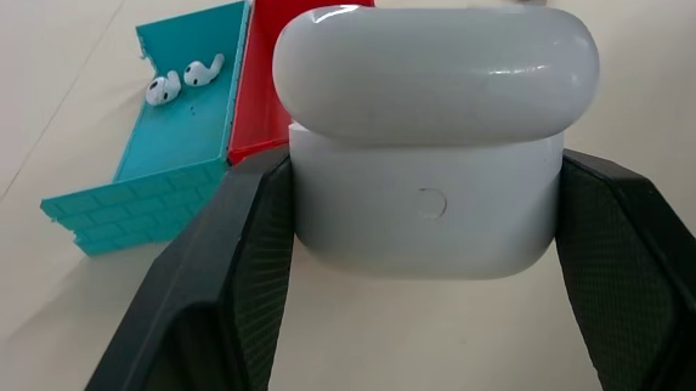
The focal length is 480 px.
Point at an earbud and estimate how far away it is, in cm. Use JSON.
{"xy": [198, 75], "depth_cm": 29.9}
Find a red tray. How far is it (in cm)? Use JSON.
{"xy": [260, 126], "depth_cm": 24.1}
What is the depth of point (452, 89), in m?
0.074
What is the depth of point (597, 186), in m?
0.079
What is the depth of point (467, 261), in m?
0.086
